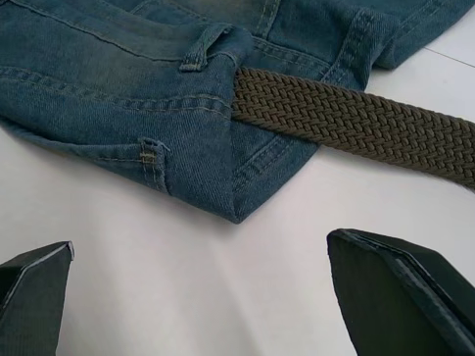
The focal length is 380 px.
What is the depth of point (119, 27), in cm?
24.3
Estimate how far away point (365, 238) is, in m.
0.09
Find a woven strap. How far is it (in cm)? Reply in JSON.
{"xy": [362, 125], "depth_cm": 21.0}
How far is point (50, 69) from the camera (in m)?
0.23
